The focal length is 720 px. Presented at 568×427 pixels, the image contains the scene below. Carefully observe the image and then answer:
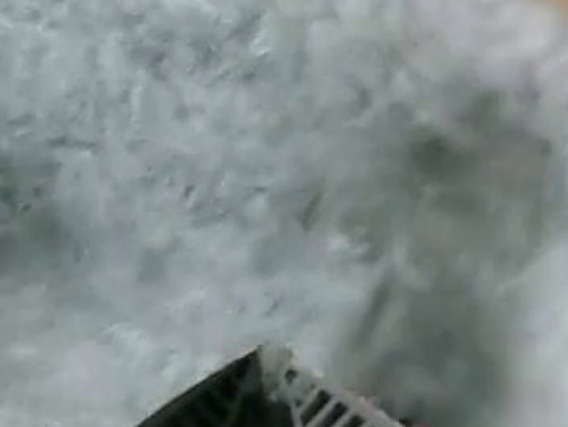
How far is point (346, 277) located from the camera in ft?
0.605

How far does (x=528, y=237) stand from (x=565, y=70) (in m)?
0.053

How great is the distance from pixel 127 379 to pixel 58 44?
0.248 feet

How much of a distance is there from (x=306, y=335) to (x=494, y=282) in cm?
5.9

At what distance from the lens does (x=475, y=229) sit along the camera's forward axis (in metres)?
0.200

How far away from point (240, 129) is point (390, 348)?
0.222ft

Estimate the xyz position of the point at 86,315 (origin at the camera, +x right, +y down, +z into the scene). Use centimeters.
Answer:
(-4.4, 2.2, 16.0)

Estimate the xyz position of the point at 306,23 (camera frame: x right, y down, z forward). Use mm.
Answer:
(6, -48, 189)

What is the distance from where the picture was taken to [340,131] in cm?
18.9

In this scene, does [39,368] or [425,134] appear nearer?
[39,368]

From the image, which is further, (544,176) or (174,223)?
(544,176)

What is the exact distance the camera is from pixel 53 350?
157 millimetres

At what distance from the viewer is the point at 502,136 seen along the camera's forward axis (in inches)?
8.19

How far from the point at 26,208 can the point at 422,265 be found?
0.327 feet

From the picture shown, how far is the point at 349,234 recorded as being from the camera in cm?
18.6

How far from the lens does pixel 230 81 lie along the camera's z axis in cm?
17.9

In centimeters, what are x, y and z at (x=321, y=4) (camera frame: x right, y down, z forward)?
(1.0, -5.4, 19.1)

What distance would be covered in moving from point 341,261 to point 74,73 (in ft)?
0.253

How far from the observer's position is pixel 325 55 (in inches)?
7.48

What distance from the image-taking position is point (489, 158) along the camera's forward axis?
205 millimetres
